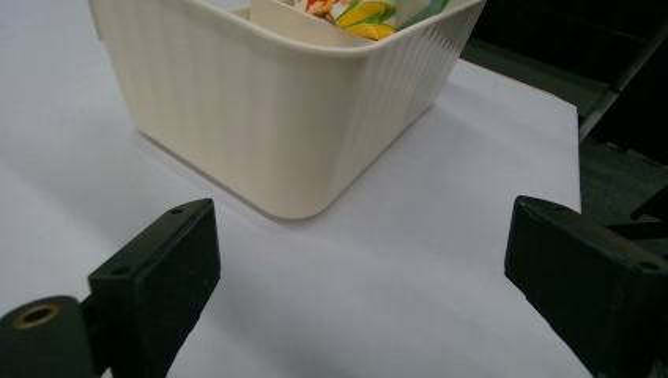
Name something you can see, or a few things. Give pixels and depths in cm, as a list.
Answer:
- cream bin (276, 118): 12.3 cm

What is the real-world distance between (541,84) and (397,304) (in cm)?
168.9

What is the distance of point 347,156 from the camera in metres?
0.155

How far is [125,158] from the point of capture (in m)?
0.183

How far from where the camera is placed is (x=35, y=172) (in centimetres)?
16.4

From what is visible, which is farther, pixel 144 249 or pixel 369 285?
pixel 369 285

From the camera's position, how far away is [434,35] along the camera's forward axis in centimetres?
16.5

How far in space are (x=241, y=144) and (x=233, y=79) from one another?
29 mm

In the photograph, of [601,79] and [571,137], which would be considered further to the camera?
[601,79]

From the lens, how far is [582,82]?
143.0 centimetres

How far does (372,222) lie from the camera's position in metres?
0.188

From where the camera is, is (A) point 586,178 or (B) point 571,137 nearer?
(B) point 571,137

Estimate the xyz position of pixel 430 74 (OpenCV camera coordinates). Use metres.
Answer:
(0.061, -0.072, 0.215)

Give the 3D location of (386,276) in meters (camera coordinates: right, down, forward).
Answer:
(0.026, 0.042, 0.165)

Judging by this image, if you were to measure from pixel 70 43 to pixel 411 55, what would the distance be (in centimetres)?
26.2

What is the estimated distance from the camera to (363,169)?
20.0 cm

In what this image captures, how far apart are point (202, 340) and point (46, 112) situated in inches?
6.68

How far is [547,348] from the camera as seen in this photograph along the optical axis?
0.156m
